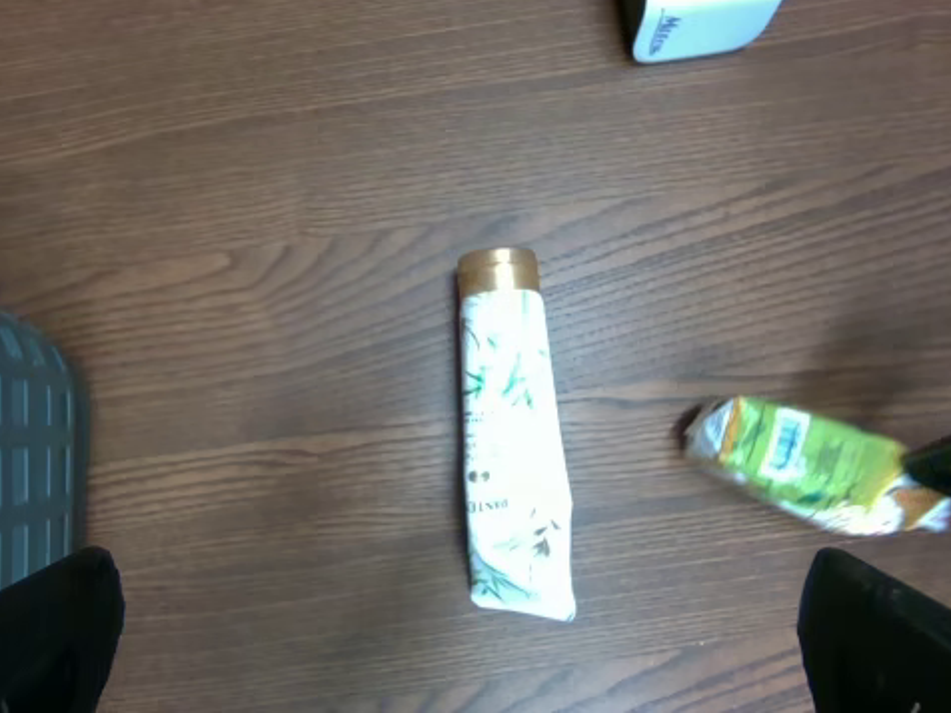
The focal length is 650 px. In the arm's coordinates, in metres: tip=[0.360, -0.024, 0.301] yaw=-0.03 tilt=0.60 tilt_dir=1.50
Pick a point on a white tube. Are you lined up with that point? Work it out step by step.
White tube: pixel (514, 456)
Where the gripper would land, going straight down: (429, 483)
Offset right in the image ≈ 0.045 m
Offset up in the image ≈ 0.017 m
Image right, in the arm's axes = (cos(yaw), sin(yaw)) = (cos(-0.03), sin(-0.03)) = (1.000, -0.030)
Image up, in the arm's axes = (-sin(yaw), cos(yaw)) = (0.030, 1.000)
Move = offset right * image right + offset up * image up = 0.045 * (1.000, -0.030) + 0.017 * (0.030, 1.000) = (0.046, 0.016) m
Target = tip + move = (0.360, -0.024) + (0.046, 0.016) = (0.406, -0.008) m
Distance to move = sqrt(0.046^2 + 0.016^2) = 0.049 m
Lined up (within 0.02 m)? 0.049 >= 0.02, so no
